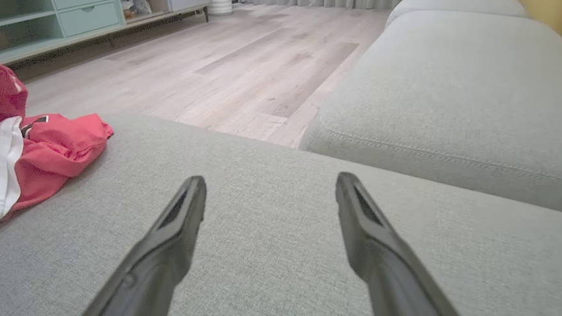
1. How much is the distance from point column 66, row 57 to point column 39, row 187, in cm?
I get 235.2 cm.
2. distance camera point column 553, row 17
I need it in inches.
Looks like 50.2 in.
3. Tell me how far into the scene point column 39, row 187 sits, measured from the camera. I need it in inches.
13.0 in or so.
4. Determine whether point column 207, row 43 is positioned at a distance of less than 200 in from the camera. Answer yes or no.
yes
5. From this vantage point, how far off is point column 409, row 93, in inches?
It's 23.6 in away.
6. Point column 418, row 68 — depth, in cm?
Somewhere near 69.8 cm.
